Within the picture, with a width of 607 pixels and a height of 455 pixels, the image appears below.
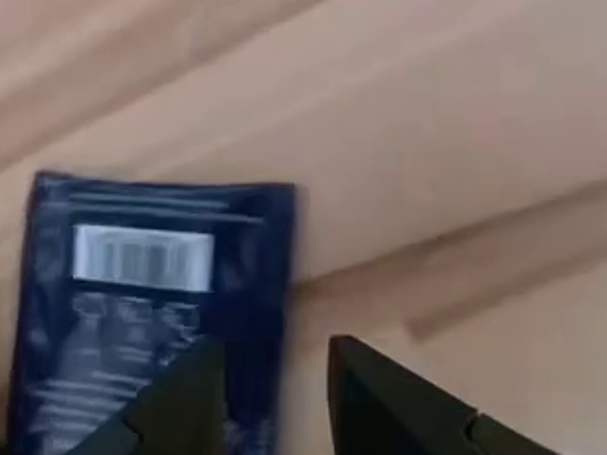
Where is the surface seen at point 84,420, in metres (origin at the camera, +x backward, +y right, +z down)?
(-0.136, -0.049, 0.043)

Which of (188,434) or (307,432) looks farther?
(307,432)

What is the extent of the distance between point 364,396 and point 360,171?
6.0cm

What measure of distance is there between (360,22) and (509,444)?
0.302 feet

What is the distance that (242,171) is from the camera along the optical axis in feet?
0.452

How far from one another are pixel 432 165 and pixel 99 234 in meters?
0.071

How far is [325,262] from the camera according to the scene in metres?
0.135

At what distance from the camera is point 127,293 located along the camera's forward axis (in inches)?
5.31

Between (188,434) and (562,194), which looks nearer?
(188,434)

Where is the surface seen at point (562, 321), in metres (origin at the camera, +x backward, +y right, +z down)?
(-0.129, 0.049, 0.018)

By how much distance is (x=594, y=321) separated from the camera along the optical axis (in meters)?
0.129

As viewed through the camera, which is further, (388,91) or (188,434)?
(388,91)

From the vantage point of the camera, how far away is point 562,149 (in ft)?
0.426

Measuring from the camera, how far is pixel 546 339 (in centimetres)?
13.0

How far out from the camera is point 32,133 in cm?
14.4

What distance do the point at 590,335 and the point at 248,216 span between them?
70 mm

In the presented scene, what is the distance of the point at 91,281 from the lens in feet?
0.445

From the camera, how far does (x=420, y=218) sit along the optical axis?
0.437 feet

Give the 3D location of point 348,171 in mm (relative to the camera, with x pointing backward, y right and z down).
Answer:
(-135, 9, -11)

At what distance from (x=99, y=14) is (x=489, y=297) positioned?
0.104 meters
